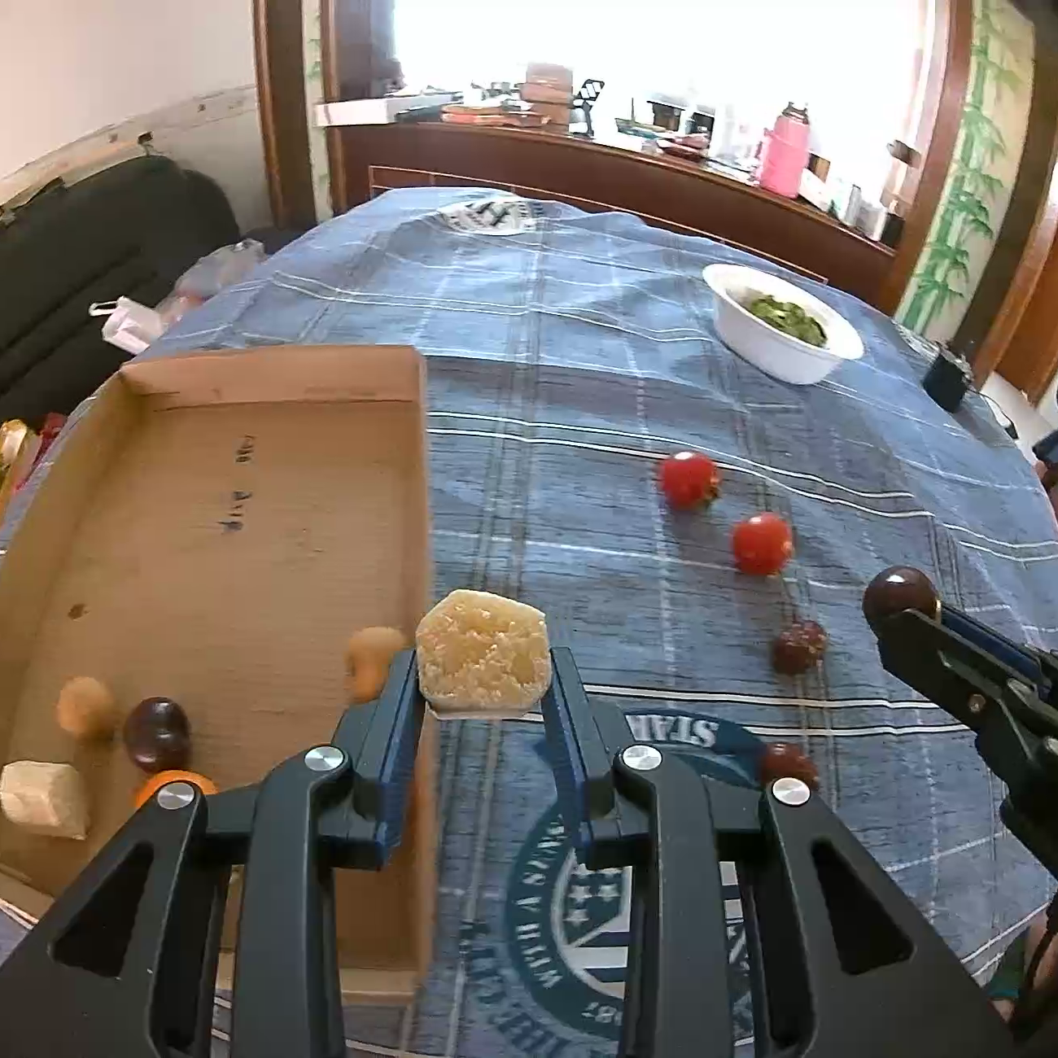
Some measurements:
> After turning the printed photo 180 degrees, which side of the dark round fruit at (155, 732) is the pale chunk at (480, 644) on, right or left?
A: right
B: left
B
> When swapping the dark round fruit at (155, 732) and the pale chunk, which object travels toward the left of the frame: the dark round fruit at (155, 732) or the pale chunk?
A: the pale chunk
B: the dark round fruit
A
